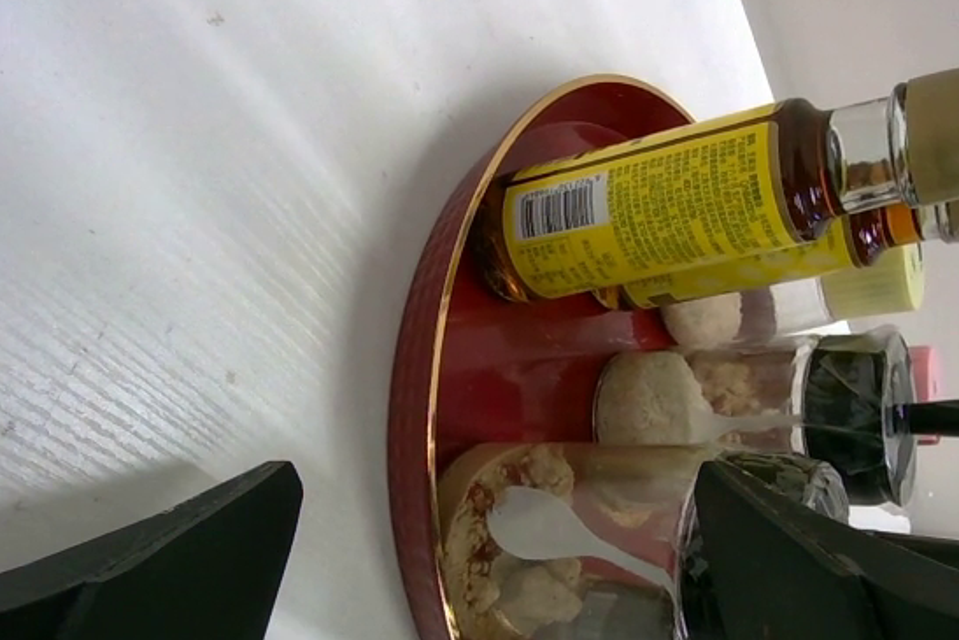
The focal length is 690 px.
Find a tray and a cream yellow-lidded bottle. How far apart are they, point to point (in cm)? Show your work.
Tray: pixel (488, 369), depth ~ 23.6 cm
Cream yellow-lidded bottle: pixel (752, 181), depth ~ 16.9 cm
Difference in the image plane ~ 8.1 cm
Depth difference = 23.6 - 16.9 = 6.7 cm
Total distance = sqrt(difference in the image plane**2 + depth difference**2) = sqrt(8.1**2 + 6.7**2) = 10.5 cm
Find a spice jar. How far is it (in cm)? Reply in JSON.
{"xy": [574, 567], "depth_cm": 18.1}
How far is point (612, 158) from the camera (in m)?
0.20
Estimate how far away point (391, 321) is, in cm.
20.6
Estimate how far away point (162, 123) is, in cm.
15.5
